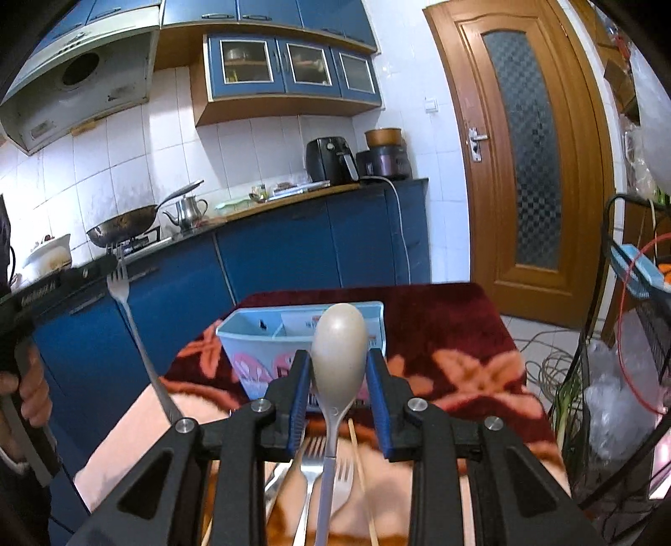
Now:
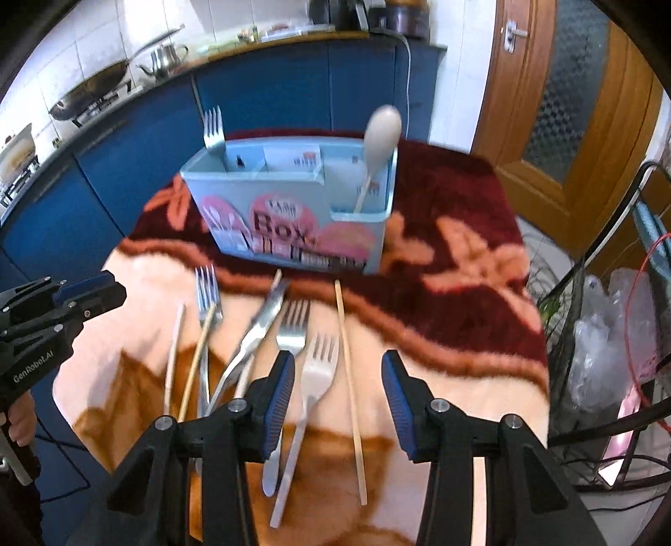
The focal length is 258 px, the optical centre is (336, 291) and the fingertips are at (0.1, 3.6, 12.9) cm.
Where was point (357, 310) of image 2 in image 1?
[369, 440]
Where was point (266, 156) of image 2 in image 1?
[283, 320]
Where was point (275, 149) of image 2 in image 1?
[290, 314]
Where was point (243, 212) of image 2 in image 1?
[268, 367]
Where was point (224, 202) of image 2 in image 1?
[252, 358]
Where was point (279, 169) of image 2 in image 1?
[294, 331]
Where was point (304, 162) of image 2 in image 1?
[314, 325]
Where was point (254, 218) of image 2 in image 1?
[277, 372]
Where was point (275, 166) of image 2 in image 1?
[291, 329]
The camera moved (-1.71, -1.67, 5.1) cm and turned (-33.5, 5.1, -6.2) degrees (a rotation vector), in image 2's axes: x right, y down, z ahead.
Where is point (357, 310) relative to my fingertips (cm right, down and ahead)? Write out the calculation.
Match in image 1: (369, 440)
Lens distortion: too large to triangulate
Estimated depth ≈ 22.6 cm
Right of the camera = (x - centre x) * depth / focal length = (357 - 336) * 22.6 / 258 = 1.8 cm
Down from the camera = (y - centre y) * depth / focal length = (310 - 291) * 22.6 / 258 = 1.7 cm
Offset = (right, down, depth) - fingertips = (1.8, 1.7, 22.6) - (0.1, 3.6, 12.9) = (1.7, -1.9, 9.7) cm
Would closing now pinch that exact spot? no
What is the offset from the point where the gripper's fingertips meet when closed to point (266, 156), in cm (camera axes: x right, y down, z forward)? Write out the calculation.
Match in image 1: (283, 320)
Lens distortion: too large to triangulate
Estimated depth ≈ 22.1 cm
Right of the camera ≈ -6.9 cm
Down from the camera ≈ -13.2 cm
Offset = (right, down, depth) - fingertips = (-6.9, -13.2, 22.1) - (0.1, 3.6, 12.9) = (-7.0, -16.8, 9.2) cm
Would closing now pinch that exact spot? no
